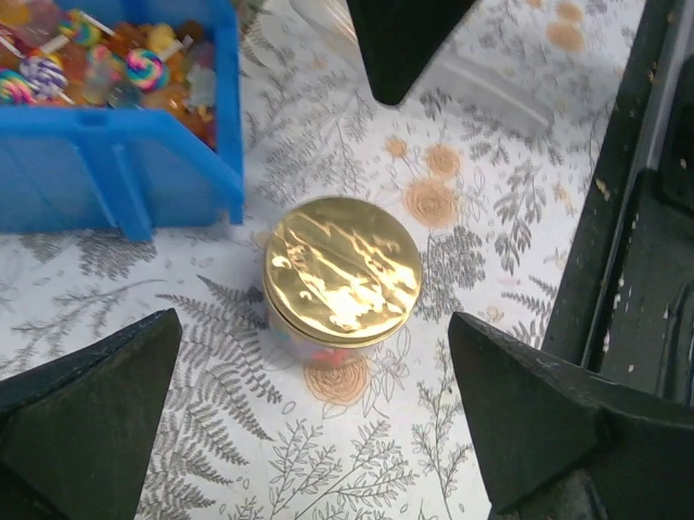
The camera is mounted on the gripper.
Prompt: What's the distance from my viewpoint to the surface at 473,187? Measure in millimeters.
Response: 368

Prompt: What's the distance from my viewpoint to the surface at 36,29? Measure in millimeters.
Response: 274

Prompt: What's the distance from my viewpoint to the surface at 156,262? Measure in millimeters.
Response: 291

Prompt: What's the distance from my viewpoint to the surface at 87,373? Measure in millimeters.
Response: 89

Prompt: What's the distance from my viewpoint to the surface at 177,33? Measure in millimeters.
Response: 311

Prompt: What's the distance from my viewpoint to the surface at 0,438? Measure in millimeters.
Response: 63

